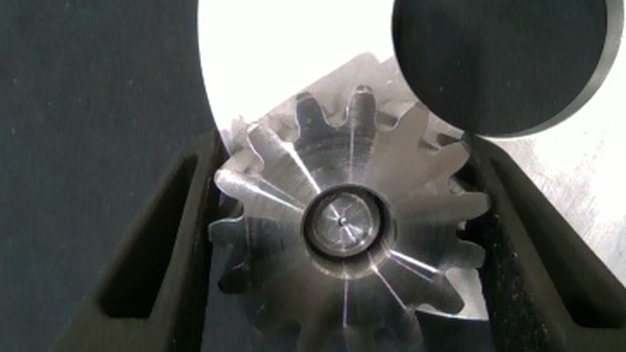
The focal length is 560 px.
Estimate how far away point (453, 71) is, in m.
0.132
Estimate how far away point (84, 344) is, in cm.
7.2
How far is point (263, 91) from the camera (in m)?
0.125
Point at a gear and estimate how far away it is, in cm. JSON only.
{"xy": [350, 251], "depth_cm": 9.9}
